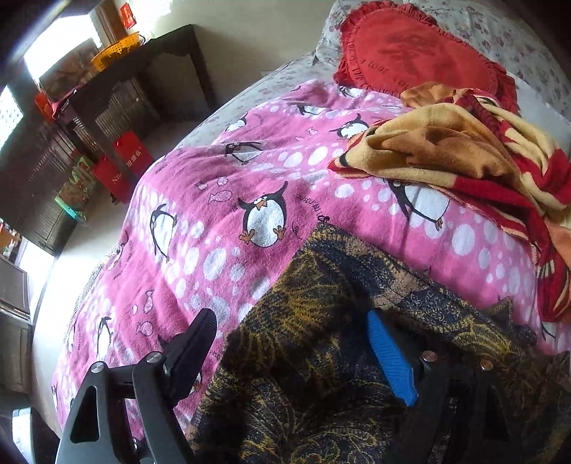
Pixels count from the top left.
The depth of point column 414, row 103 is 26cm.
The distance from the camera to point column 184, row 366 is 7cm.
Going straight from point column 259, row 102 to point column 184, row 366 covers 47cm.
